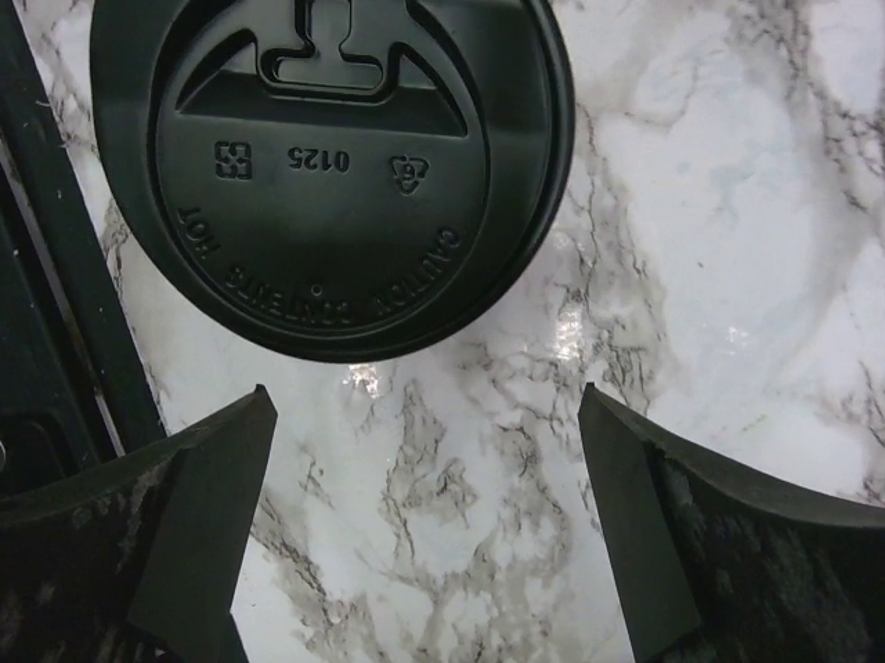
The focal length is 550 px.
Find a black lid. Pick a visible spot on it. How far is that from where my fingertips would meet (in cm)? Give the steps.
Where the fingertips would meet: at (424, 406), depth ≈ 14.9 cm
Black lid: at (339, 171), depth ≈ 9.4 cm
Forward = object depth - fingertip depth = 9.4 - 14.9 = -5.5 cm
Right of the fingertips ≈ -1.2 cm
Down from the fingertips ≈ -4.8 cm
Total distance = sqrt(forward^2 + right^2 + down^2) = sqrt((-5.5)^2 + (-1.2)^2 + (-4.8)^2) = 7.4 cm
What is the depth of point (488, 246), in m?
0.10
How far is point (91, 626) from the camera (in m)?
0.07
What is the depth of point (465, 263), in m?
0.10
